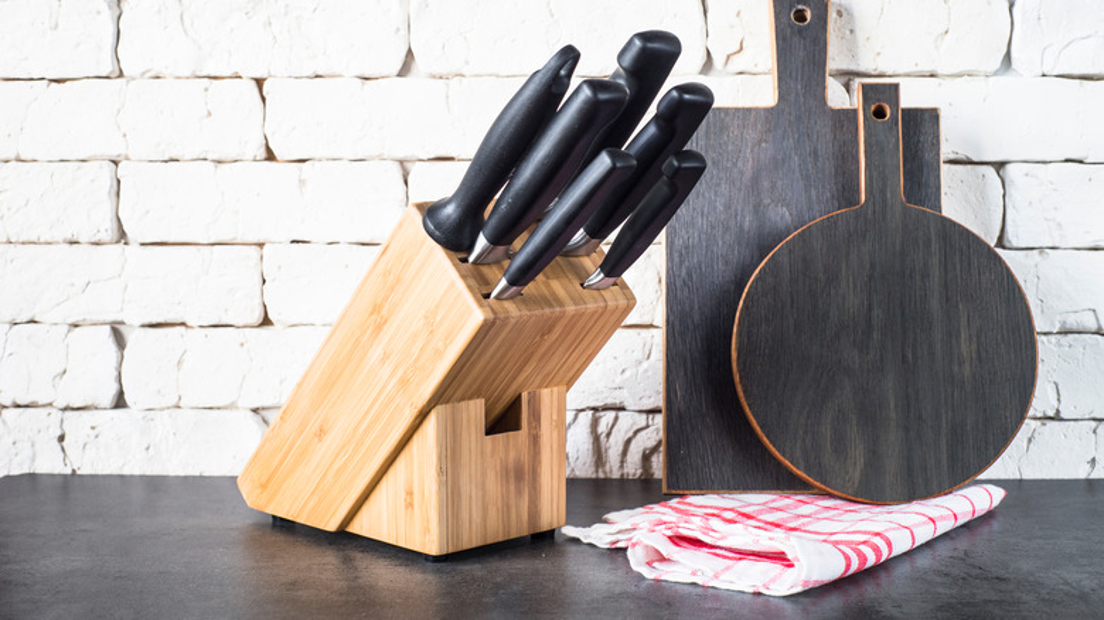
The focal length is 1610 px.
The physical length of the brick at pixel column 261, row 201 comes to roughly 22.4 cm.
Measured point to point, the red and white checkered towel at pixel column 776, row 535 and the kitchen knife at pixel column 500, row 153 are 27.8 cm apart.
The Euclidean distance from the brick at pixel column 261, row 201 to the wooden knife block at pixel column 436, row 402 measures 36.7 cm.
